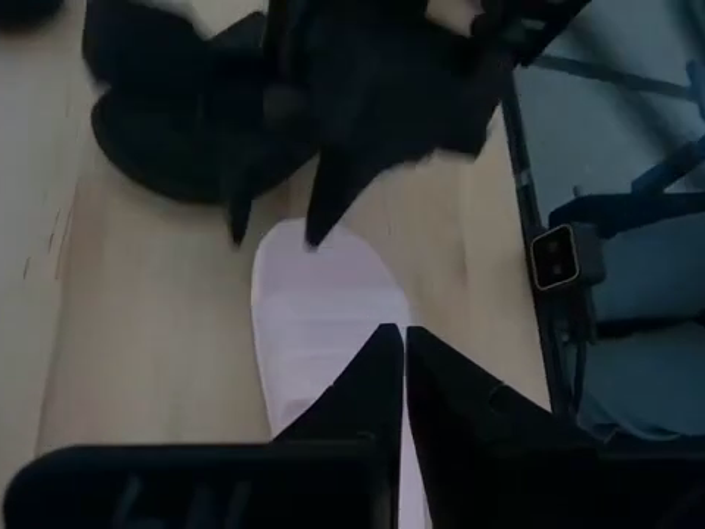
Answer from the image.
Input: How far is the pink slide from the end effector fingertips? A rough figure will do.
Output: Around 23 centimetres to the pink slide.
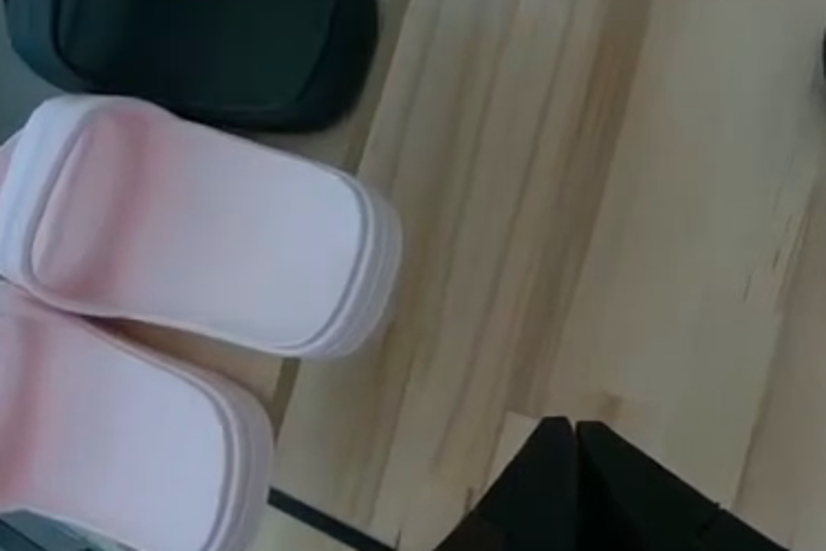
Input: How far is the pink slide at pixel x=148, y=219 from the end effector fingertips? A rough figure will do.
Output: Around 27 centimetres to the pink slide at pixel x=148, y=219.
